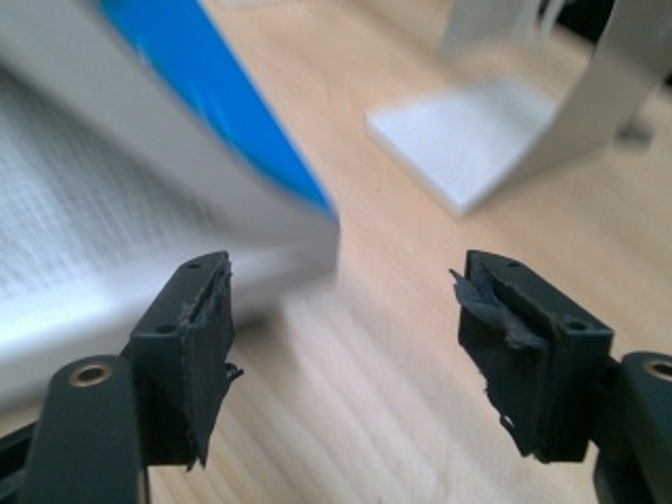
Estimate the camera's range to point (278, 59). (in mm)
I'd say 292 mm.
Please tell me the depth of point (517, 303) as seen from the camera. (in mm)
Close to 84 mm.
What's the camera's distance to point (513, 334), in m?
Roughly 0.080 m from the viewpoint.
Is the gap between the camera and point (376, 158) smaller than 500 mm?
Yes
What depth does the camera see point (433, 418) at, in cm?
That's 16.3 cm.
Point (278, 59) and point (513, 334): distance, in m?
Roughly 0.262 m.
